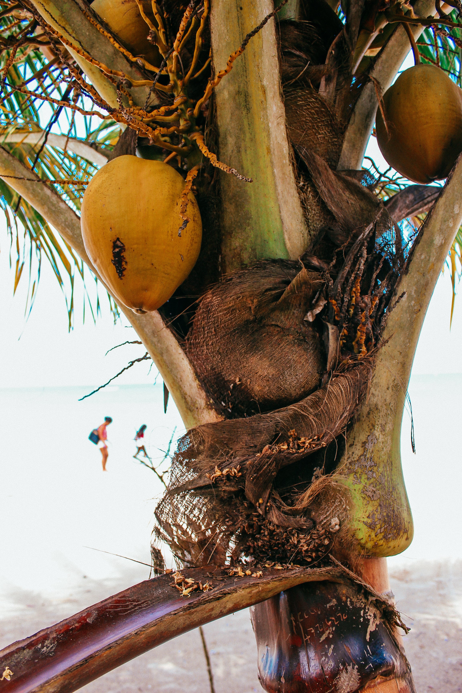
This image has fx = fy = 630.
[INFO] the hanging coconut at (139, 230) measured width: 17.0 centimeters
[INFO] point-to-point distance the dried inflorescence branch at (185, 197)–the hanging coconut at (139, 230): 8.0 centimeters
